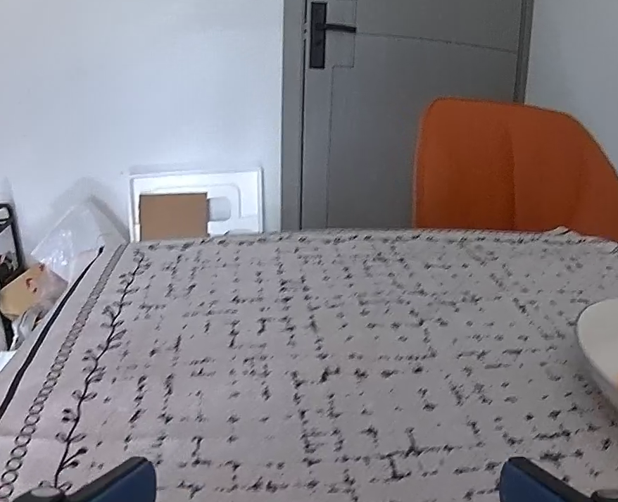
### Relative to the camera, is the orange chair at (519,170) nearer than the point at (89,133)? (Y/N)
Y.

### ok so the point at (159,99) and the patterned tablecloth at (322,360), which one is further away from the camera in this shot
The point at (159,99).

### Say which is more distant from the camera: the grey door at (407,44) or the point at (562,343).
The grey door at (407,44).

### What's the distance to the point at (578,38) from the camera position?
Approximately 141.7 cm.

